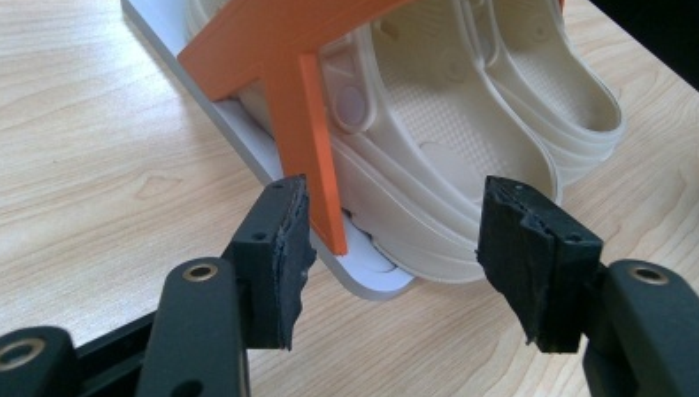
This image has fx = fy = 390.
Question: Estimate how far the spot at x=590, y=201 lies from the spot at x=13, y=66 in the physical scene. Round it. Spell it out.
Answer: Thirty-seven centimetres

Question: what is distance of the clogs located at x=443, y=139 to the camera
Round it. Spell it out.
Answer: Twenty centimetres

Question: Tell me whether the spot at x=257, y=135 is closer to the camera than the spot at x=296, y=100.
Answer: No

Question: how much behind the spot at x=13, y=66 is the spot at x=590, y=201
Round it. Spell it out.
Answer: Eight centimetres

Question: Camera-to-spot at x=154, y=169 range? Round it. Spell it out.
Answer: Nineteen centimetres

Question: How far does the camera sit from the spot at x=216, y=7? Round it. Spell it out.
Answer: Twenty centimetres

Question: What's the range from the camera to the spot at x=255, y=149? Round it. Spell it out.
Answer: Twenty centimetres

